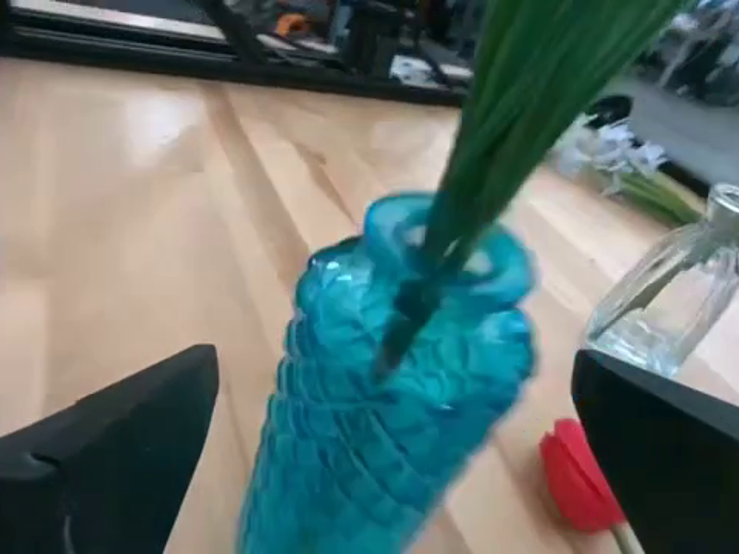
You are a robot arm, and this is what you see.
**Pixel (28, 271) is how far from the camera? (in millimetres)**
231 millimetres

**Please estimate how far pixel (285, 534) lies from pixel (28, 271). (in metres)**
0.194 metres

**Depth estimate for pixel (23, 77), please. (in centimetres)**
38.4 centimetres

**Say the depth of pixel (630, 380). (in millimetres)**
90 millimetres

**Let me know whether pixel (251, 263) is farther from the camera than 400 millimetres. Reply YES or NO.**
NO

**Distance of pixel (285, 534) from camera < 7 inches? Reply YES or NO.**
YES

